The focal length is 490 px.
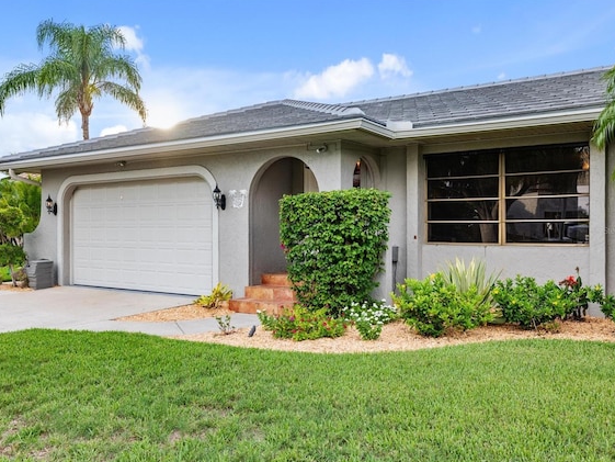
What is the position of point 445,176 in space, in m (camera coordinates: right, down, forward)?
(2.59, -1.03, 9.26)

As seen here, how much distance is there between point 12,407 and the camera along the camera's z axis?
401 cm

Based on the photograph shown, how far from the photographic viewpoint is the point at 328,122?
7775 mm

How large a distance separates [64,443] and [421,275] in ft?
23.5

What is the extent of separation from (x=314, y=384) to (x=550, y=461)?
6.57ft

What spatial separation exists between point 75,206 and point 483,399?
11.7m

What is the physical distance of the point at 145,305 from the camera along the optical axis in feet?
31.4

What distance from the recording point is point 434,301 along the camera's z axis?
252 inches

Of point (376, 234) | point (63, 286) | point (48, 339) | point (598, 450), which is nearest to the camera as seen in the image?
point (598, 450)

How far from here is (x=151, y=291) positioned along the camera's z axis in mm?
11334

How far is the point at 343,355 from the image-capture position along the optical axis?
5.57m

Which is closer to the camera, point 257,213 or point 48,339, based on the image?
point 48,339

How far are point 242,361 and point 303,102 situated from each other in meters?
7.74

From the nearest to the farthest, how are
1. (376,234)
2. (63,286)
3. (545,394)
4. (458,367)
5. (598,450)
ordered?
1. (598,450)
2. (545,394)
3. (458,367)
4. (376,234)
5. (63,286)

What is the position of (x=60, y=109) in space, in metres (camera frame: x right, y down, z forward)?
(-10.24, -5.05, 19.94)

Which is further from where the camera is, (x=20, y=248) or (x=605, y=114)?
(x=20, y=248)

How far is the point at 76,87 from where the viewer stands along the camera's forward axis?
19.4 metres

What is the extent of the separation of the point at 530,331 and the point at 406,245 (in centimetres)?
307

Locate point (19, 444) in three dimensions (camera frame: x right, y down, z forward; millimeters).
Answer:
(-2048, 1518, 3405)

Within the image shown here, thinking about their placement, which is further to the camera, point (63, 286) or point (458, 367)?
point (63, 286)

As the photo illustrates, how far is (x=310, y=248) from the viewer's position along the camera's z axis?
7889mm

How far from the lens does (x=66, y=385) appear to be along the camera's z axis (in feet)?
14.8

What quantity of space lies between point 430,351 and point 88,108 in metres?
19.1
